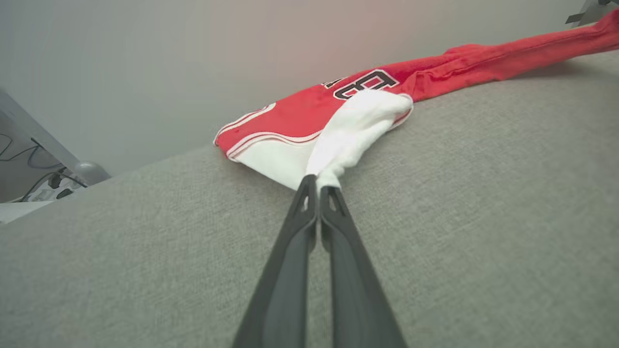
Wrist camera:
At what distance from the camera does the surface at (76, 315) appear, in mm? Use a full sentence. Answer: The camera sees the surface at (76, 315) at a depth of 107 millimetres.
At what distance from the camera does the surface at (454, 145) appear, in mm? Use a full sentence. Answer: The camera sees the surface at (454, 145) at a depth of 156 millimetres.
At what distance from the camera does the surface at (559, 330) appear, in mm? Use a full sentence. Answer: The camera sees the surface at (559, 330) at a depth of 78 millimetres.
